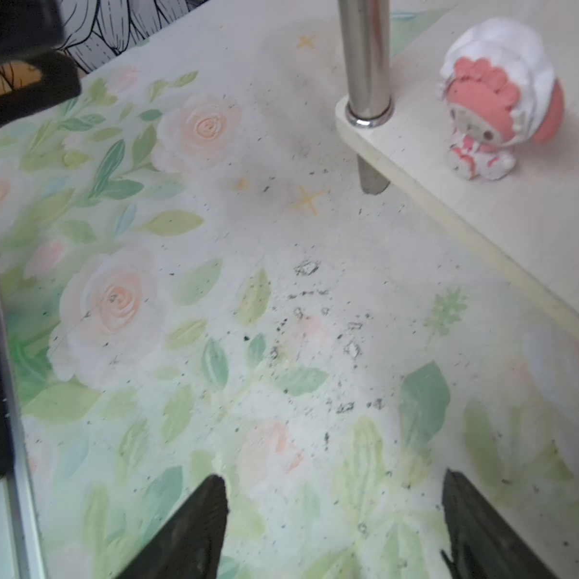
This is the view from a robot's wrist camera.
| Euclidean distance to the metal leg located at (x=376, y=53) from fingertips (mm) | 193 |
